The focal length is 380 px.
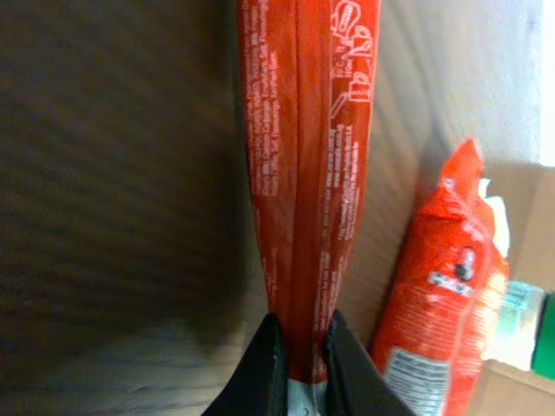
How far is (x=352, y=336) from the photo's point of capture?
77 mm

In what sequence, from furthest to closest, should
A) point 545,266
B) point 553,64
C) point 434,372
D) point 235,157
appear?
point 545,266, point 553,64, point 434,372, point 235,157

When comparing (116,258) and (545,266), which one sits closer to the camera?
(116,258)

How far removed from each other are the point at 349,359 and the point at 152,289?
43mm

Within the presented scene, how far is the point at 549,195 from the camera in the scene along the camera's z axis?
0.686m

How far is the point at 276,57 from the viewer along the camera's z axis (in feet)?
0.235

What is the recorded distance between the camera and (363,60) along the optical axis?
7.2cm

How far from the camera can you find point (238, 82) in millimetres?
89

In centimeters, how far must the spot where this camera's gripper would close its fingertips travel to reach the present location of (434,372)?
11.2

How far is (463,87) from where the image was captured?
22.5 cm

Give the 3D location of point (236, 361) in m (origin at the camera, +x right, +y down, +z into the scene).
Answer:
(-0.011, 0.043, 0.105)

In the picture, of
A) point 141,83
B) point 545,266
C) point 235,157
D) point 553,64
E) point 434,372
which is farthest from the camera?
point 545,266

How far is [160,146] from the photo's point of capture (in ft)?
0.249

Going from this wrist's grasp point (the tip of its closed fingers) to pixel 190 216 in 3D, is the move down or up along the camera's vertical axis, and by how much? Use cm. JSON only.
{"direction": "up", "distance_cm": 3.3}

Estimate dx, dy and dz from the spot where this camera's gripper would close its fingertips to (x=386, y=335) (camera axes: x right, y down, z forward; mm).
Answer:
(47, 26, 80)

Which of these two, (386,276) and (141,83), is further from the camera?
(386,276)

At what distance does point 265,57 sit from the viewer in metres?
0.072

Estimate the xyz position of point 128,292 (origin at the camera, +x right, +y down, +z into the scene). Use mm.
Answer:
(-30, 17, 76)

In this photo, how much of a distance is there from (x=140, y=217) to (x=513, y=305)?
0.988ft

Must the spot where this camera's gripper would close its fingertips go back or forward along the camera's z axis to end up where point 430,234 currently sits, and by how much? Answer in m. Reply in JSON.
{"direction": "forward", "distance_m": 0.083}

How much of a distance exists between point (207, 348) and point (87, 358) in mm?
31

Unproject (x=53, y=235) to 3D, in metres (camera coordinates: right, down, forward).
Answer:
(-0.037, 0.005, 0.064)

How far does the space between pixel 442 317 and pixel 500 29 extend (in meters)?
0.230

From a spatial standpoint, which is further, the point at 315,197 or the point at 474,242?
the point at 474,242

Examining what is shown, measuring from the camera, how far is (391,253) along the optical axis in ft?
0.593

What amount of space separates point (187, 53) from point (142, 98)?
0.046ft

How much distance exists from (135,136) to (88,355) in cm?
4.2
